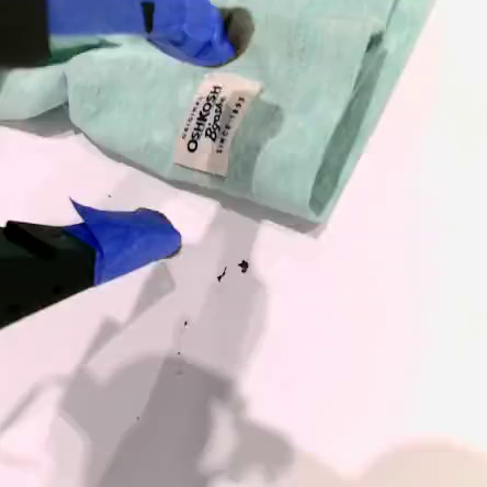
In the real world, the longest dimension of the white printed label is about 0.023 m.
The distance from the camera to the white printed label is 0.097 m.
